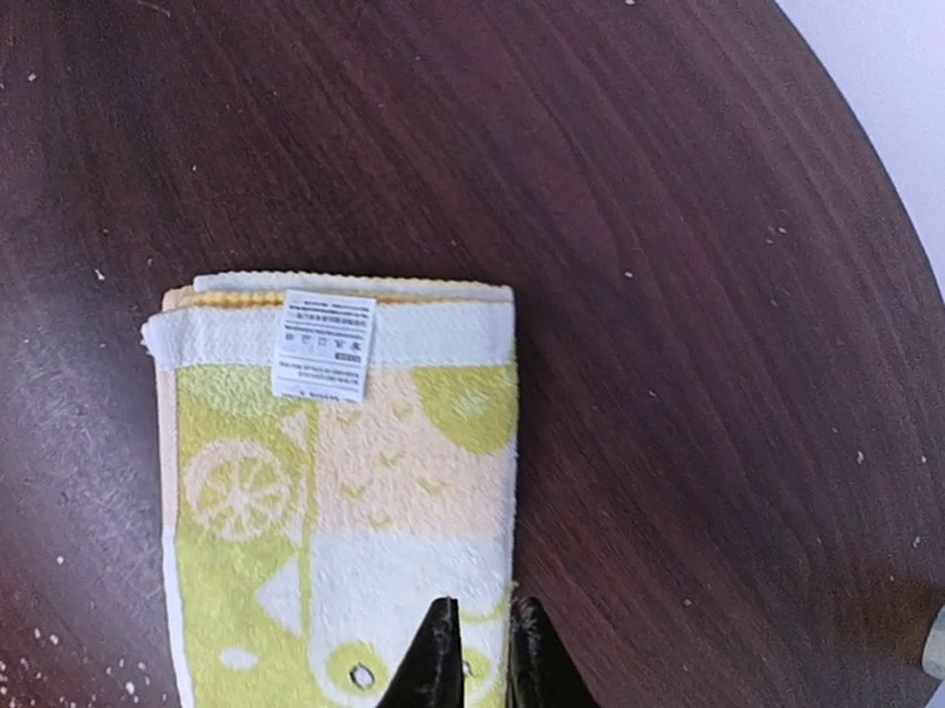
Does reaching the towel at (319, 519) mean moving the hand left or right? left
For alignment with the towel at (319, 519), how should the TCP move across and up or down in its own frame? left by 2.2 in / down by 1.1 in
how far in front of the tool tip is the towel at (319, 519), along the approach ~2.3 in
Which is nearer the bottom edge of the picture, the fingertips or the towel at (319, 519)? the fingertips
